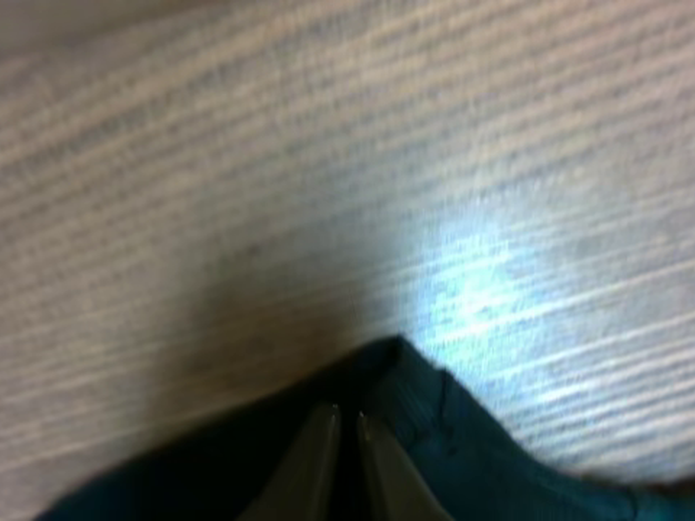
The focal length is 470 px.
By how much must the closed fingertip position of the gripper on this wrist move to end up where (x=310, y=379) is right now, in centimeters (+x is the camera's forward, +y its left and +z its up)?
(3.6, 1.0, 0.1)

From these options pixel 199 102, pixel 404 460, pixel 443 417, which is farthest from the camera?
pixel 199 102

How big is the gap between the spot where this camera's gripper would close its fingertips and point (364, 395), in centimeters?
3.3

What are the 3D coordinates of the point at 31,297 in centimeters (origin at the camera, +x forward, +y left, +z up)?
(13.8, 9.3, -1.1)

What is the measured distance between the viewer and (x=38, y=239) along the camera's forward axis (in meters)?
0.140

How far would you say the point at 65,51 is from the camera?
0.147 m

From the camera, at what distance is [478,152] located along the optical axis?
13.7cm

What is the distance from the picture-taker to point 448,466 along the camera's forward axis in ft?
0.394

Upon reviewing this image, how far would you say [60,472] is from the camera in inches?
5.17

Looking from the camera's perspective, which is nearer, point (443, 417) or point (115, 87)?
point (443, 417)

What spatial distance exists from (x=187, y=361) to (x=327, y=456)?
0.238 feet

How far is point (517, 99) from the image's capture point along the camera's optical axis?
138 millimetres

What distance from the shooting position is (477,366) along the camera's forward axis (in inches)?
5.10

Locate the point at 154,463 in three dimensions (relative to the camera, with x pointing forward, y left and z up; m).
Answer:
(0.130, 0.054, -0.056)

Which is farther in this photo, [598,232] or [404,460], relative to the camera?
[598,232]

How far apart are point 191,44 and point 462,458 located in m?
0.144

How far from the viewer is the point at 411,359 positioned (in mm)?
130

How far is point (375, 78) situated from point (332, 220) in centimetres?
4.5

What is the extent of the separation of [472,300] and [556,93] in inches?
2.62

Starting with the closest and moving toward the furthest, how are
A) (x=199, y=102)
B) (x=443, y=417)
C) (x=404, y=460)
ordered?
(x=404, y=460) → (x=443, y=417) → (x=199, y=102)

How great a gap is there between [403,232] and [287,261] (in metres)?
0.034

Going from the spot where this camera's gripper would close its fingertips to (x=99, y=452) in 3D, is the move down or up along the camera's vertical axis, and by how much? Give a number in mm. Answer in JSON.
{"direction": "down", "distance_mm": 20}

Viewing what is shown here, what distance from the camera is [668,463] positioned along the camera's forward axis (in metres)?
0.124

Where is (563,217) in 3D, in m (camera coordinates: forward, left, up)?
(0.133, -0.062, 0.012)

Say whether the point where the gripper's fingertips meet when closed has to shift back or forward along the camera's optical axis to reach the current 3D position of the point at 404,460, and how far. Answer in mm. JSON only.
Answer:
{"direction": "back", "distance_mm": 26}

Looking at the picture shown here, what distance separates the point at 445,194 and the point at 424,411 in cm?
6.1
